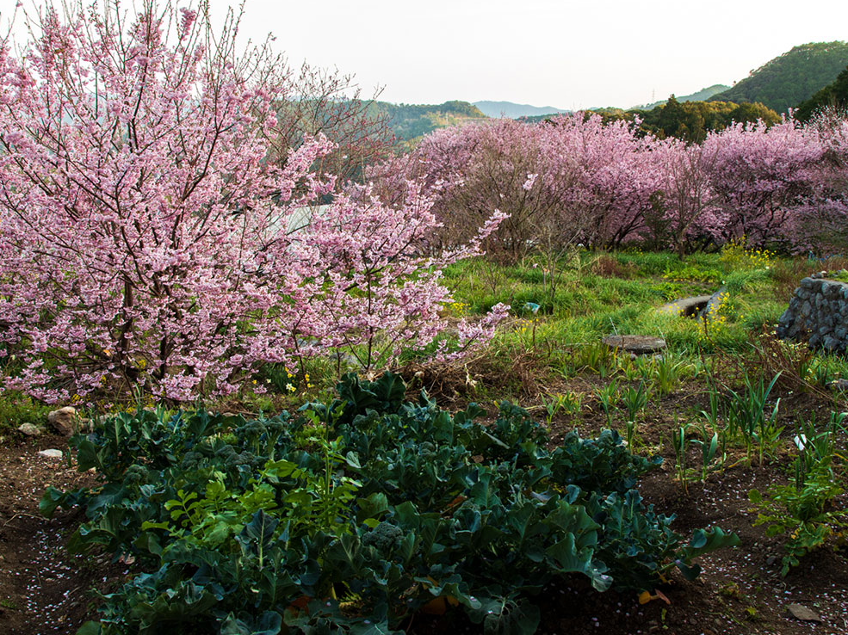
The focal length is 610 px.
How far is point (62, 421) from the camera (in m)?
3.709
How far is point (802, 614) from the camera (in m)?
1.939
